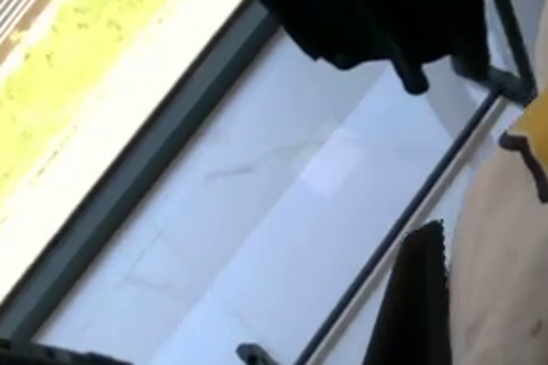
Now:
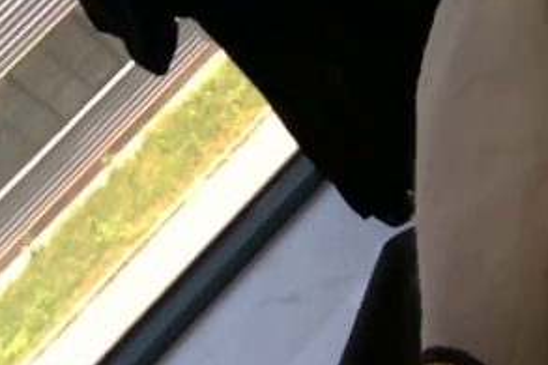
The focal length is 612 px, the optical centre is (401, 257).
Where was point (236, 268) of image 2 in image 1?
[180, 142]
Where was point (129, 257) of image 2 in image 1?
[59, 144]
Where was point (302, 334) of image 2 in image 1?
[256, 205]
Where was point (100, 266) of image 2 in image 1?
[28, 156]
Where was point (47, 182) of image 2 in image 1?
out of view
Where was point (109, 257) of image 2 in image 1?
[37, 145]
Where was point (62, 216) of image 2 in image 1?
out of view
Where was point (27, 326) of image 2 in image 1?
out of view
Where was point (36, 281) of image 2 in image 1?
out of view
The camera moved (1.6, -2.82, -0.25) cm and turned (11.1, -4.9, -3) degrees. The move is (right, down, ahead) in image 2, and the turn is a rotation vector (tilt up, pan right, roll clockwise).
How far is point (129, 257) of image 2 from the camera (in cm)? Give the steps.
In image 1: (59, 144)
Lens distortion: small
Without the rotation = (59, 144) rotated by (-11.1, 4.9, 3) degrees = (133, 251)
Parallax in y = 251 - 257 = -6 px, too small to triangulate
Depth by eye: about 311.6 cm
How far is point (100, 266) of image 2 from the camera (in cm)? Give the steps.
In image 1: (28, 156)
Lens distortion: small
Without the rotation = (28, 156) rotated by (-11.1, 4.9, 3) degrees = (104, 260)
Parallax in y = 260 - 266 = -6 px, too small to triangulate
Depth by eye: about 303.6 cm
